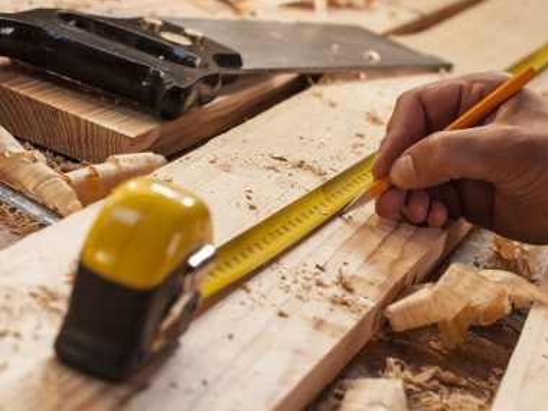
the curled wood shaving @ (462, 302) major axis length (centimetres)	8.8
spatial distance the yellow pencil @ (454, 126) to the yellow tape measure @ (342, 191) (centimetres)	8.2
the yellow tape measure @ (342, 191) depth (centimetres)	89.2
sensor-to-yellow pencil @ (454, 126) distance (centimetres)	88.8
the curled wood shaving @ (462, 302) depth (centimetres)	80.5
